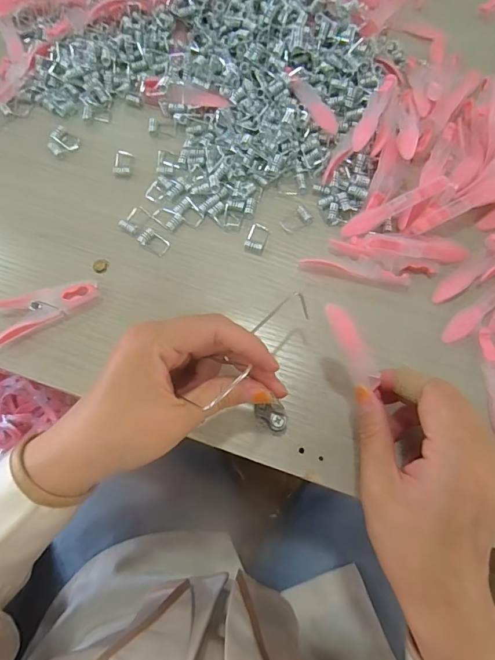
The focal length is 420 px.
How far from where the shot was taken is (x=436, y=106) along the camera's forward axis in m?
0.339

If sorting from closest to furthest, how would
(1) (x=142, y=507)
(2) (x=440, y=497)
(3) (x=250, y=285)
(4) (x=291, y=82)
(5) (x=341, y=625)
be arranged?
1. (2) (x=440, y=497)
2. (3) (x=250, y=285)
3. (4) (x=291, y=82)
4. (5) (x=341, y=625)
5. (1) (x=142, y=507)

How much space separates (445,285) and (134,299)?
0.743 feet

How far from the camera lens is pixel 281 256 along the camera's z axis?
1.051 ft

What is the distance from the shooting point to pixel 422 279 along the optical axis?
0.309 m

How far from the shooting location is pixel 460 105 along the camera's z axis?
34.8cm

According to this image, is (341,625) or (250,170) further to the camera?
(341,625)

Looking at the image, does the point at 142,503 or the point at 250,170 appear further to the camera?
the point at 142,503

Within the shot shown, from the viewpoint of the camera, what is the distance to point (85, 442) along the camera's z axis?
224 millimetres

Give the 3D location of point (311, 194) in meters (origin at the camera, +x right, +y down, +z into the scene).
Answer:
(0.051, -0.107, 0.334)

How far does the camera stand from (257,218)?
329mm

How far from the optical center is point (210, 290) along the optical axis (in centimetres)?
31.7

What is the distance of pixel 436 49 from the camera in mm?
368

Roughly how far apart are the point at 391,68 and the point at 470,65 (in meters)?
0.073

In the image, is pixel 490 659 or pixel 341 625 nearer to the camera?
pixel 490 659

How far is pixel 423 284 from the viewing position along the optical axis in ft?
1.010

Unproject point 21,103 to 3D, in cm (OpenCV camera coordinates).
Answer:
(-19.7, -19.7, 36.8)

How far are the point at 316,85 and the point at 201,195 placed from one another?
5.60 inches

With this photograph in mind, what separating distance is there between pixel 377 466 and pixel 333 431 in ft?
0.169

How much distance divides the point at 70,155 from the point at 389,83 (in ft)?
0.880

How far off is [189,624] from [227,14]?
0.480 meters

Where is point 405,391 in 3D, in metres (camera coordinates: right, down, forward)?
(0.088, 0.034, 0.235)

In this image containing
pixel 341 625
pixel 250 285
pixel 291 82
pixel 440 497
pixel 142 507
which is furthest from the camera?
pixel 142 507
